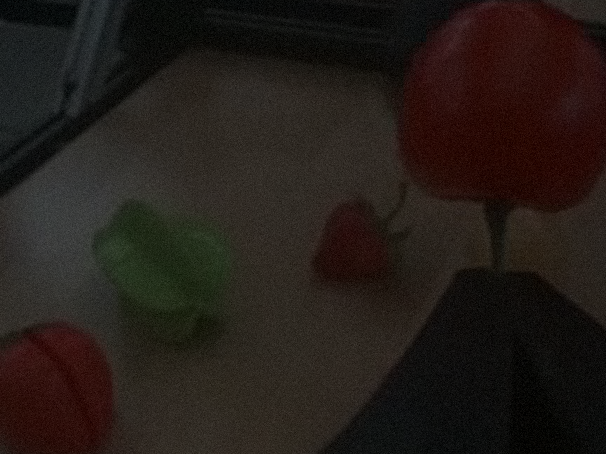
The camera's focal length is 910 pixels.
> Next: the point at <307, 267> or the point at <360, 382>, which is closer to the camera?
Should be the point at <360, 382>.
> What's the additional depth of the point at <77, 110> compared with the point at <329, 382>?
Roughly 193 mm.
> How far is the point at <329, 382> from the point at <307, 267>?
approx 73 mm
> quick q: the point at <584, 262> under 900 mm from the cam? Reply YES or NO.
YES.
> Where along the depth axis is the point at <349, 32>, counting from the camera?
About 583 mm from the camera.
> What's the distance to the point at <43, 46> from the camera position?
Estimated at 2852 mm.
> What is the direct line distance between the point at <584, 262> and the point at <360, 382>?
Close to 123 mm.
